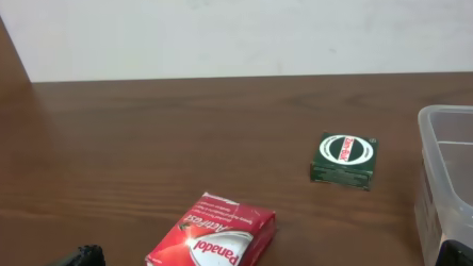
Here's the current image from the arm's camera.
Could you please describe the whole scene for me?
A brown wooden surface with a pale wall behind it holds a red Panadol box near the front and a dark green box with a white oval on top further back. Part of a translucent plastic container is visible at the right edge. Dark tips, likely the gripper's, show at the bottom corners.
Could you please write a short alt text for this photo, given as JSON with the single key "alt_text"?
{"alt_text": "Two small boxes and a clear plastic container on a dark brown wooden surface"}
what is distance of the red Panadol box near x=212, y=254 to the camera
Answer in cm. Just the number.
26
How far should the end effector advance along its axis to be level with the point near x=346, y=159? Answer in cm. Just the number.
24
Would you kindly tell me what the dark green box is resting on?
The dark green box is resting on the brown wooden surface.
